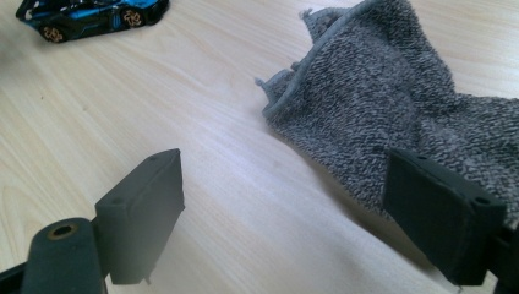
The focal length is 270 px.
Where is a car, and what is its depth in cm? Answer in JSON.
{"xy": [65, 20], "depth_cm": 27.0}
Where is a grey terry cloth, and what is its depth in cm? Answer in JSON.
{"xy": [365, 99], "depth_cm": 14.2}
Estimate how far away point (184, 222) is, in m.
0.165
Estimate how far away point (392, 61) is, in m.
0.149
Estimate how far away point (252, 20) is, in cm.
26.1
